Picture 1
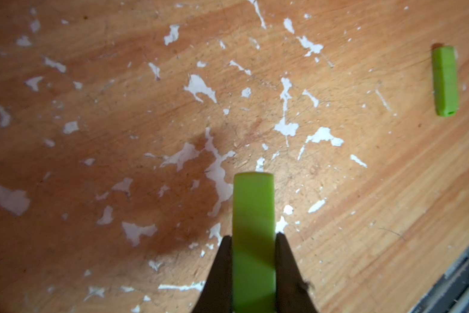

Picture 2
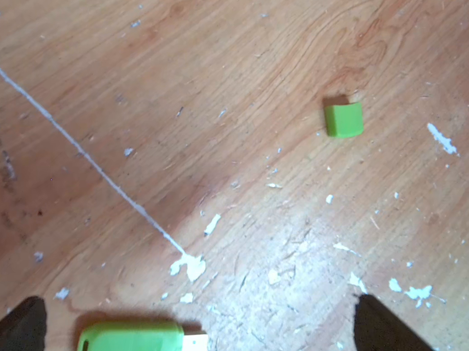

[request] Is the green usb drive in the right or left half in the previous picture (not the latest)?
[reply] right
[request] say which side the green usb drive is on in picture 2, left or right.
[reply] left
